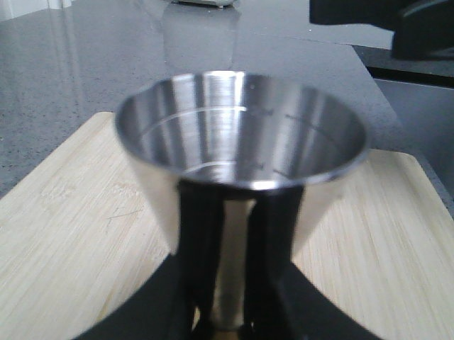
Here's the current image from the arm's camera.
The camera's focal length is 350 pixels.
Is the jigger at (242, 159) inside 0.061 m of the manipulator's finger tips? yes
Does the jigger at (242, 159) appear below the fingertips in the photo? no
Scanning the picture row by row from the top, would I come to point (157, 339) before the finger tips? no
